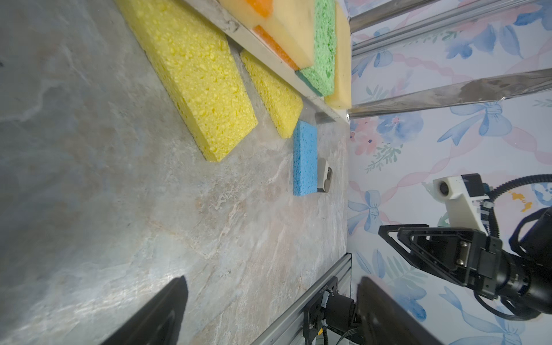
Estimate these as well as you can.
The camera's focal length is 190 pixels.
- jaw tip to the blue sponge seen at (305, 146) distance: 27.7 cm
- the mustard-yellow rectangular foam sponge seen at (187, 48) relative offset (hand frame): Left: 6.7 cm, up: 10.3 cm, forward: 11.5 cm
